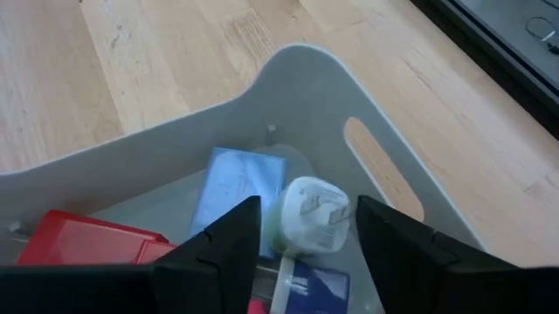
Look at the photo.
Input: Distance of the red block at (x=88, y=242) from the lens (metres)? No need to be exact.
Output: 0.13 metres
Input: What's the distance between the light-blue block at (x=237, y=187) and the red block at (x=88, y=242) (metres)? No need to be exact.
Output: 0.07 metres
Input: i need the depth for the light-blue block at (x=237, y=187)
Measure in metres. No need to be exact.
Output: 0.15 metres
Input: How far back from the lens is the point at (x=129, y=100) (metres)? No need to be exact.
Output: 0.21 metres
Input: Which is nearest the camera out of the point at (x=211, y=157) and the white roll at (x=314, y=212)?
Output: the white roll at (x=314, y=212)
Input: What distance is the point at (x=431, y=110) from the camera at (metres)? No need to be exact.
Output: 0.23 metres
